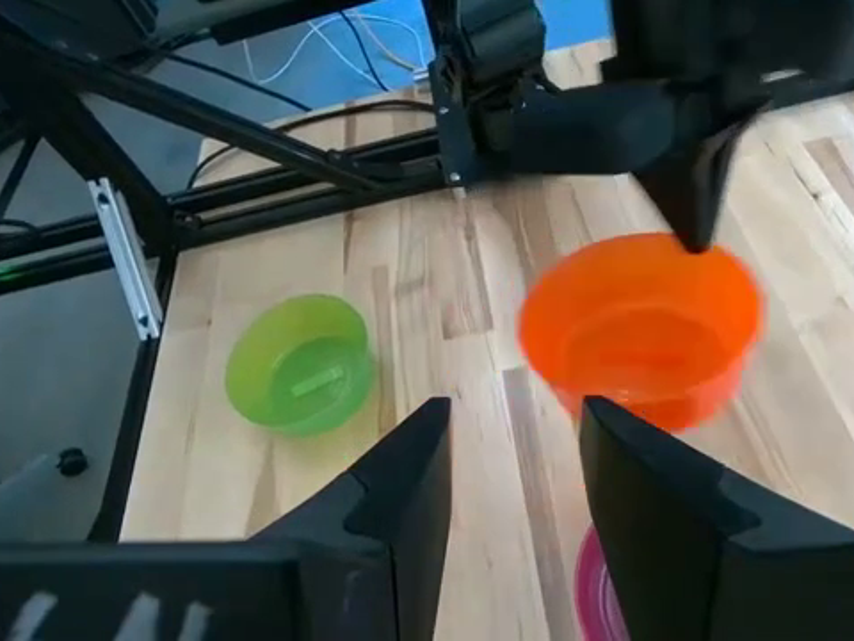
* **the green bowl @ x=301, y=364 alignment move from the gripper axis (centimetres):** left by 15.4 and down by 15.3
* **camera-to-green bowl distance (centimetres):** 49.6
